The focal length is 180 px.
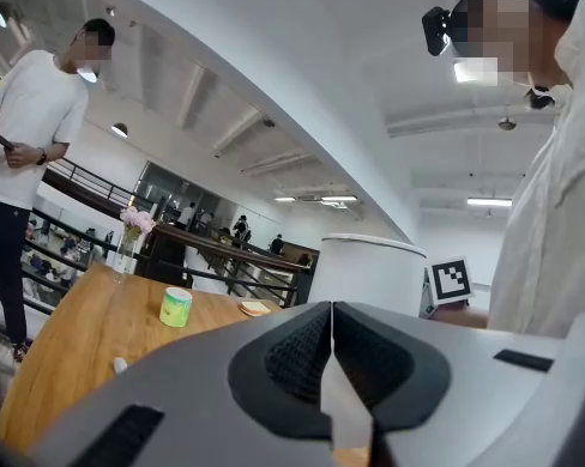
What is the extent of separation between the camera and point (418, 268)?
14.9 centimetres

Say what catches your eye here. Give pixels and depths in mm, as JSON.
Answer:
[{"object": "kettle", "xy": [371, 277], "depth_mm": 145}]

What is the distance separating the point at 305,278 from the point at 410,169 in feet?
10.779

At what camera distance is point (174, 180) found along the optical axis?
5.189 meters

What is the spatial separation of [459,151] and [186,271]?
3.923 meters

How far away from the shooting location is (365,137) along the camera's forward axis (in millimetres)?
2126

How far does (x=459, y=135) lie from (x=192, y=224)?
7.102m

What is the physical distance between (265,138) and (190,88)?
2.149 meters

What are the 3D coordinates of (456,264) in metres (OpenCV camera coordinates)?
(0.231, 0.051, 0.195)

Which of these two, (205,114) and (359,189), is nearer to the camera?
(359,189)

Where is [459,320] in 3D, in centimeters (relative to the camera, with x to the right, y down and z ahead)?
(24.3, 14.1, 19.0)

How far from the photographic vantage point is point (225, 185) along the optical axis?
6.012 m

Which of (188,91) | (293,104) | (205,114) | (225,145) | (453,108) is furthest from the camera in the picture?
(225,145)

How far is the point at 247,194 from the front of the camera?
250.96 inches

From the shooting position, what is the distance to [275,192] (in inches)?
259.21

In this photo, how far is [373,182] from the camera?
7.615 feet

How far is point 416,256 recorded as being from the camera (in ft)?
0.486

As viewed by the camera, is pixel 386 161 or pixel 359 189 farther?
pixel 386 161
